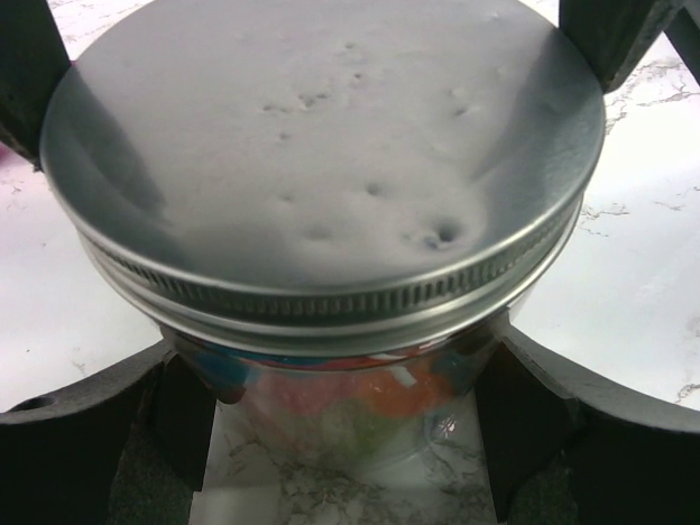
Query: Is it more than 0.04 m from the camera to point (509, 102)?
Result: yep
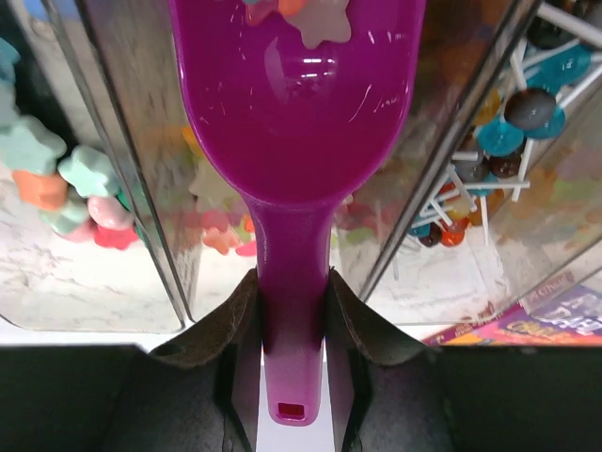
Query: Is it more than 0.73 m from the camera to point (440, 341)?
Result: nope
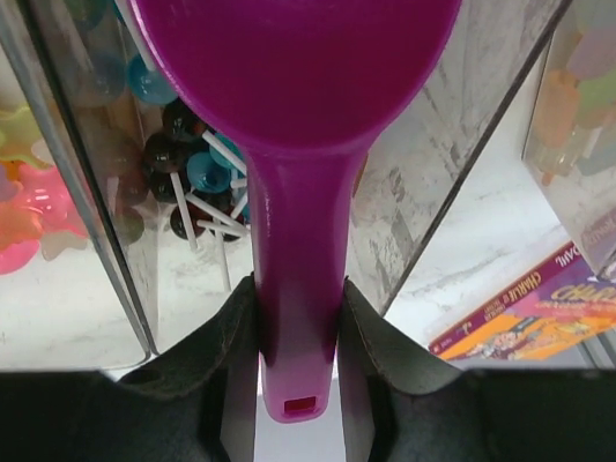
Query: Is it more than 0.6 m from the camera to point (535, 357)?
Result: nope
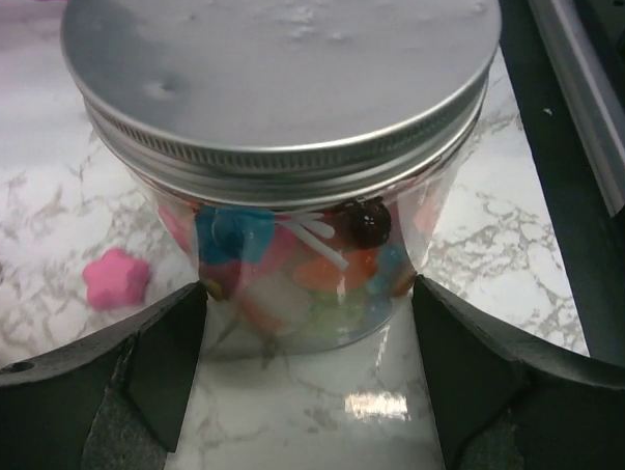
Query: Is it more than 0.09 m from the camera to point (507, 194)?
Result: yep
